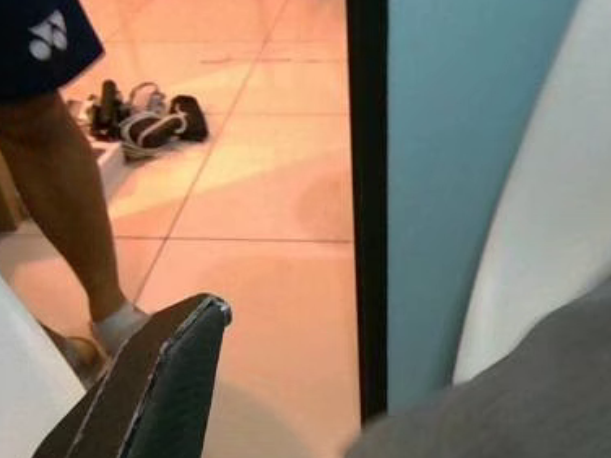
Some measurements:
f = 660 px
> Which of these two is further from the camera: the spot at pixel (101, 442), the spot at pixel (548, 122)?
spot at pixel (548, 122)
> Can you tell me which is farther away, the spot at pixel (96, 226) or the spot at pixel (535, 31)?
spot at pixel (96, 226)
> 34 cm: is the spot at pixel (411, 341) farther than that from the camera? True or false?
True.
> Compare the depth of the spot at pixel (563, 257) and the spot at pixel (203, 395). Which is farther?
spot at pixel (563, 257)
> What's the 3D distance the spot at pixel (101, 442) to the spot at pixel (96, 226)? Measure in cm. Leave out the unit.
94.8
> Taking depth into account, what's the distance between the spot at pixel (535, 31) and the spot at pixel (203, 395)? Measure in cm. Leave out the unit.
44.3
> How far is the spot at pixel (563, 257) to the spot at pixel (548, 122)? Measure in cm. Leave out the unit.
9.5
